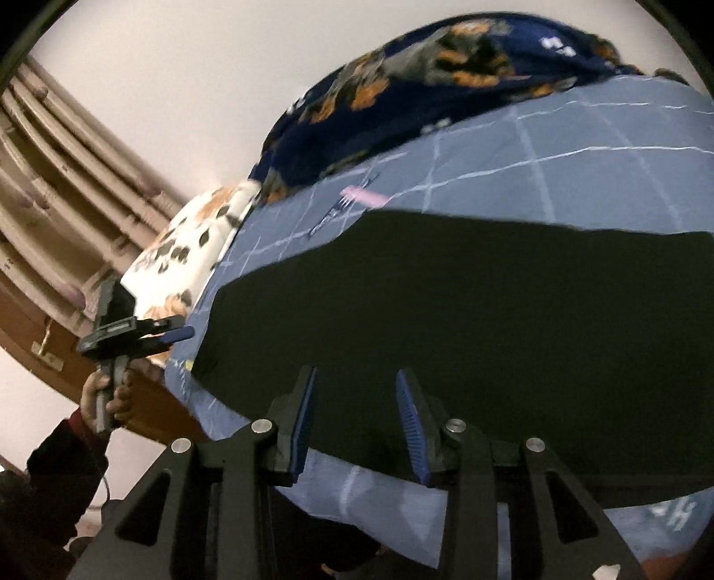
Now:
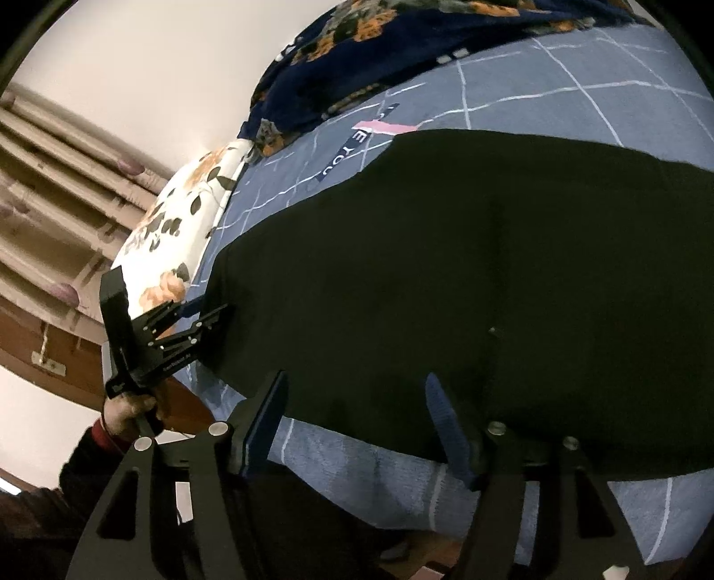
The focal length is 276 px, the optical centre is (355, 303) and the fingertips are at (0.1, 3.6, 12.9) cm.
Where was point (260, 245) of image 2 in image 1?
[255, 288]
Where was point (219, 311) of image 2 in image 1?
[215, 338]
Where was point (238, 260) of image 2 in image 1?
[235, 298]
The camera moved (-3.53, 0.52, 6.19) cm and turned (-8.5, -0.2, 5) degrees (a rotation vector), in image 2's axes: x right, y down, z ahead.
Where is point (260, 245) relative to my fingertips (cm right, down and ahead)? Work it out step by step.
In image 1: (255, 288)
Lens distortion: too large to triangulate
Depth ≈ 27.3 cm
Right of the camera ≈ -10.0 cm
Down from the camera ≈ -6.0 cm
From the fingertips = (right, down, depth) − fingertips = (-10.0, -6.0, 27.3) − (0.1, 3.6, 12.9) = (-10.1, -9.6, 14.4) cm
Between the fingers? no
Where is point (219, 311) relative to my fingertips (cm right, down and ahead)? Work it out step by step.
In image 1: (215, 338)
Lens distortion: too large to triangulate
Depth ≈ 28.1 cm
Right of the camera ≈ -15.2 cm
Down from the camera ≈ 0.9 cm
From the fingertips = (right, down, depth) − fingertips = (-15.2, 0.9, 28.1) − (0.1, 3.6, 12.9) = (-15.3, -2.7, 15.2) cm
Between the fingers? no
